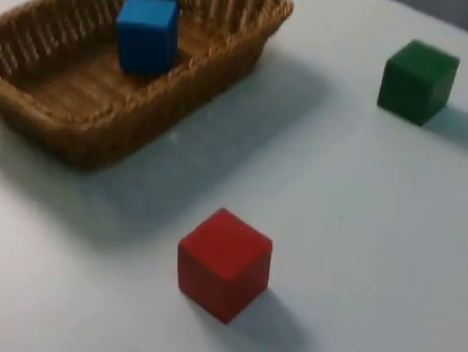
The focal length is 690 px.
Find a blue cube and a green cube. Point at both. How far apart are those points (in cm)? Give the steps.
Blue cube: pixel (146, 33), depth ≈ 65.6 cm
Green cube: pixel (417, 80), depth ≈ 62.9 cm
Difference across the image ≈ 25.3 cm
Depth difference = 65.6 - 62.9 = 2.7 cm
Total distance = sqrt(difference across the image^2 + depth difference^2) = sqrt(25.3^2 + 2.7^2) = 25.4 cm
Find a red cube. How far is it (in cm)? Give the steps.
Pixel: (224, 264)
Edges: (195, 301), (251, 227)
Span in pixels = sqrt((251 - 195)^2 + (301 - 227)^2) = 93 px
Actual span ≈ 6.8 cm
Depth = focal length * actual span / span in pixels = 690 * 6.8 / 93 = 50.5 cm
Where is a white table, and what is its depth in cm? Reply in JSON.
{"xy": [377, 269], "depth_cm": 53.5}
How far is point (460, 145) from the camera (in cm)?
63.8
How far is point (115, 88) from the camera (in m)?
0.68
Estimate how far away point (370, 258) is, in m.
0.54
